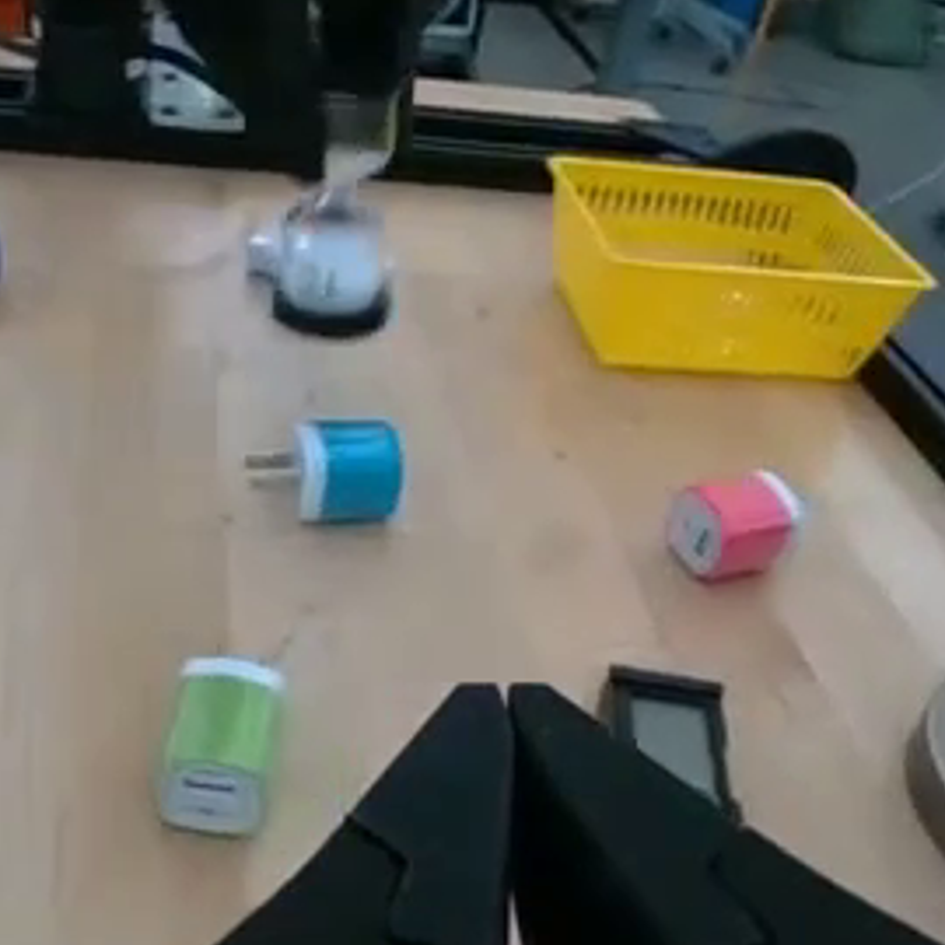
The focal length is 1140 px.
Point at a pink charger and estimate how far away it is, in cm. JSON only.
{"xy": [729, 530], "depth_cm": 38.2}
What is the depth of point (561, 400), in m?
0.481
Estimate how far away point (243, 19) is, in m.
0.338
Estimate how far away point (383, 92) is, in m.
0.386
